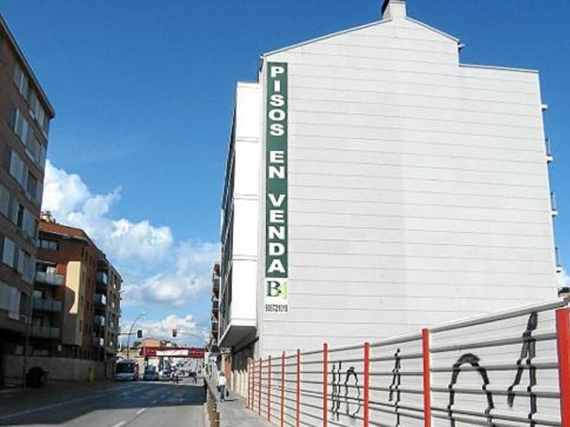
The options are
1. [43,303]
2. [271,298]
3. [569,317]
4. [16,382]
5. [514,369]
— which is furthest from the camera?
[43,303]

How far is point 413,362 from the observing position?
25.1 ft

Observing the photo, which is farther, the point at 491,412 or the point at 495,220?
the point at 495,220

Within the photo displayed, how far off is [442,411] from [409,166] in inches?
1134

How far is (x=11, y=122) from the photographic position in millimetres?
45569

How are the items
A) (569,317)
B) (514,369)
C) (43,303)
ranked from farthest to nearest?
(43,303) → (514,369) → (569,317)

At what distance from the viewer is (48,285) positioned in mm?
74005

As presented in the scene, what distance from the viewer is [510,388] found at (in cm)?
521

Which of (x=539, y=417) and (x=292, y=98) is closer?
(x=539, y=417)

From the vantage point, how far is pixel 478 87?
36670mm

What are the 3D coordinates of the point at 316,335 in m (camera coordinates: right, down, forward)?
(1.47, 5.70, 32.15)

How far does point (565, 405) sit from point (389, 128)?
31.3m

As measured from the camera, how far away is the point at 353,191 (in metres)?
33.8

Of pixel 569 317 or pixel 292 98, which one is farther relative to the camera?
pixel 292 98

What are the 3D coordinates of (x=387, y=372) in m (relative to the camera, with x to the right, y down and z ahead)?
(1.27, 1.97, 8.57)

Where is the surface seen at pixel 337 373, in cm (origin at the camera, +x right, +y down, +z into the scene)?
(84, 257, 1107)

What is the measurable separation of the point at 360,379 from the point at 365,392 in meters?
0.50

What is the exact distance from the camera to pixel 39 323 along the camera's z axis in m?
70.4

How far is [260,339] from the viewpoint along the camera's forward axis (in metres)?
31.9

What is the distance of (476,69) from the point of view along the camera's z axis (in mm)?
37014

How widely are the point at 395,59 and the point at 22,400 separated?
25100mm

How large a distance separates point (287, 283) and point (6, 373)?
142 ft

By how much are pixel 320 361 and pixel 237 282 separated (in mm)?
21640
